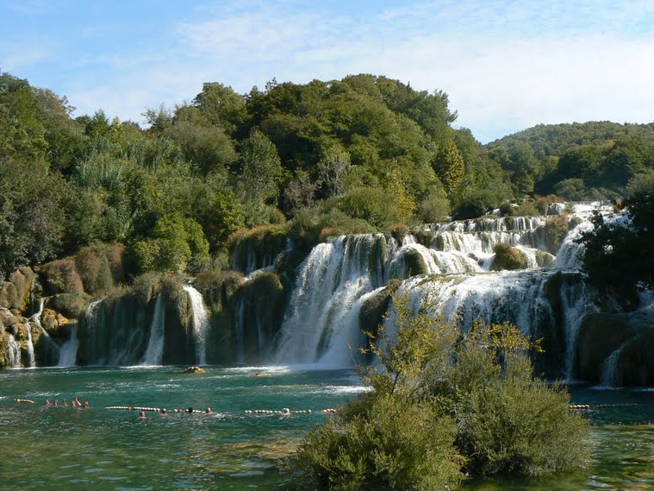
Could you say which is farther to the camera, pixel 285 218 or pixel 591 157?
pixel 591 157

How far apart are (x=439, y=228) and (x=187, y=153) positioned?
87.0ft

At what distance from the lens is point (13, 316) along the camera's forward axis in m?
39.8

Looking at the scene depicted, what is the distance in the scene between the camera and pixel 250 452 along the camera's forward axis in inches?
615

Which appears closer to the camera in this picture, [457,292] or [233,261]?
[457,292]

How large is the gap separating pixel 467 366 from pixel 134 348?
93.4ft

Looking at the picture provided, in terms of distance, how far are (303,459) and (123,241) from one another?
123ft

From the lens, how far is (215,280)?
3921 cm

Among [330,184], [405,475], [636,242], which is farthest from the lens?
[330,184]

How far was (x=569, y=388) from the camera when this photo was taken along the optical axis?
23710mm

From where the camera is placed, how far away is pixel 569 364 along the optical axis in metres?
25.8

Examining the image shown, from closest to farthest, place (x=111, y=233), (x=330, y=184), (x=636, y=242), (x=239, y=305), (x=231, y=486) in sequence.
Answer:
1. (x=231, y=486)
2. (x=636, y=242)
3. (x=239, y=305)
4. (x=111, y=233)
5. (x=330, y=184)

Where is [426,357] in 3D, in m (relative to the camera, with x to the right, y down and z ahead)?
(1.48, 1.67, 12.30)

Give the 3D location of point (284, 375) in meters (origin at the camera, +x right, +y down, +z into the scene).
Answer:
(-1.51, 4.69, 30.06)

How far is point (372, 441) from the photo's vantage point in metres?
10.8

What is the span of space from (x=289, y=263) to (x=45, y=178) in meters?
15.6

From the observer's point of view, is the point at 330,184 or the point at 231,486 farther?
the point at 330,184

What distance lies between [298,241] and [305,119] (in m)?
25.5

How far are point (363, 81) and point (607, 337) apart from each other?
183 ft

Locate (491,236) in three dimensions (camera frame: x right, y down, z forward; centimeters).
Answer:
(755, -39, 3743)

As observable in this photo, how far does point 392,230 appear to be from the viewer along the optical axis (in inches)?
1498

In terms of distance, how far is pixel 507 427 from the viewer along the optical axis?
1266cm

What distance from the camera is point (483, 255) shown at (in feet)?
117
